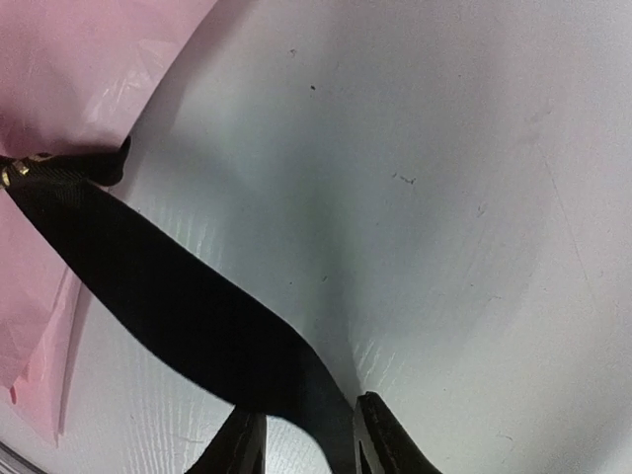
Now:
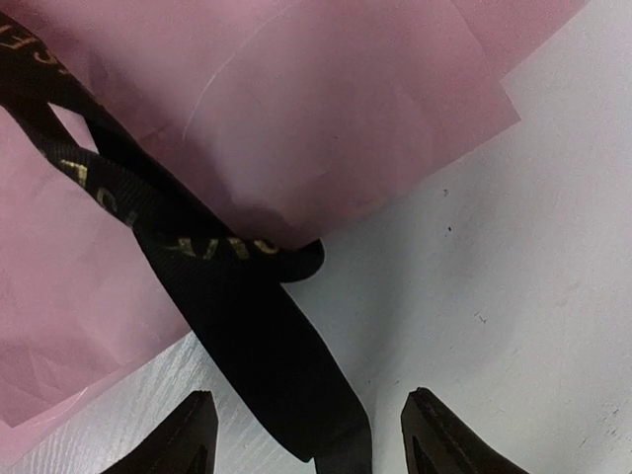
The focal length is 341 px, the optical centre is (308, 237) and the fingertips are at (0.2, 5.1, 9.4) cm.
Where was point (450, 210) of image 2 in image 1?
[308, 68]
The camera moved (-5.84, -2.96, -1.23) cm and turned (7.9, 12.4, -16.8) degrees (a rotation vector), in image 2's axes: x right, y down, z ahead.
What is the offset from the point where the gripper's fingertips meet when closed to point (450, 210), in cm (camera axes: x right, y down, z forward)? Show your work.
Match in image 1: (308, 68)
Lens distortion: large, but it mostly cancels out here
With the camera's turn undone = (308, 68) rotated by (-7.9, -12.4, 16.8) degrees = (277, 118)
Disparity in x = 277 - 450 = -173 px
Pixels from centre = 277 - 308 = -31 px
Depth = (focal length * move right - pixels from centre * move ahead) / disparity = (341 * (-5.84) - (-31) * (-1.23)) / (-173) = (-1991.44 - 38.13) / (-173) = -2029.57 / (-173) = 11.7 cm
Right of the camera: about 5.2 cm
Down from the camera: about -1.0 cm
Offset = (right, down, depth) - fingertips = (5.2, -1.0, 11.7) - (0.2, 5.1, 9.4) = (5.0, -6.1, 2.3) cm
Is that point where the fingertips would close? no
